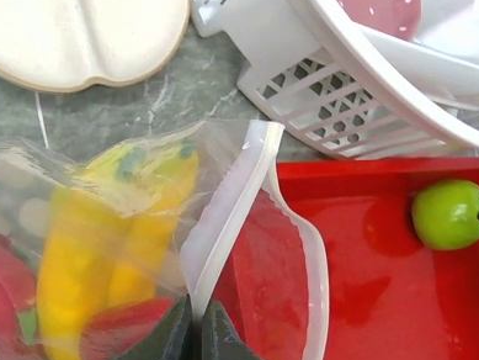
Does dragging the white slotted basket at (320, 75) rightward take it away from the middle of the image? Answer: yes
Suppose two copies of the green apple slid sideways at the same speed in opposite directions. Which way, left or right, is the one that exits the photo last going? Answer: left
